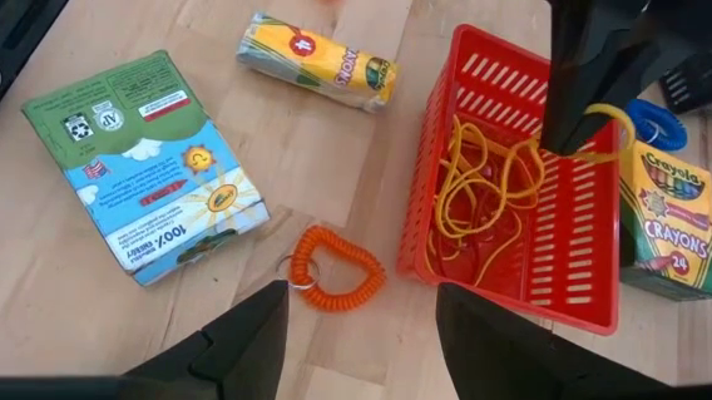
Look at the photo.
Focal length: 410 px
> Suppose a robot drags the yellow-green crayon box at pixel (668, 235) a little to the right. Relative to the image, is that away from the centre or toward the centre?
(A) toward the centre
(B) away from the centre
B
> For someone looking through this camera's viewfinder, is the yellow-green crayon box at pixel (668, 235) on their right or left?
(A) right
(B) left
A
